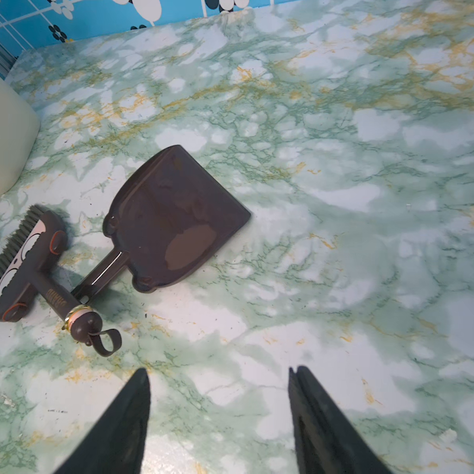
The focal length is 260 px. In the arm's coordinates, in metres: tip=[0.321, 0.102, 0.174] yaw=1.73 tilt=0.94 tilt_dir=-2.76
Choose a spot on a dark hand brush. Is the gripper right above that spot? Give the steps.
Dark hand brush: pixel (17, 279)
Going straight down, the gripper lands at: (268, 369)
Gap right in the picture ≈ -0.319 m
Gap up in the picture ≈ 0.098 m
Picture right, in the arm's axes = (cos(yaw), sin(yaw)) = (cos(1.73), sin(1.73)) = (-0.159, 0.987)
Picture up, in the arm's axes = (-sin(yaw), cos(yaw)) = (-0.987, -0.159)
Move = gap right × picture right + gap up × picture up = -0.319 × (-0.159, 0.987) + 0.098 × (-0.987, -0.159) = (-0.046, -0.330) m
Target = tip + move = (0.321, 0.102) + (-0.046, -0.330) = (0.275, -0.228) m
Length of the move = √((-0.046)² + (-0.330)²) = 0.333 m
Lined up (within 0.02 m)? 0.333 ≥ 0.02, so no
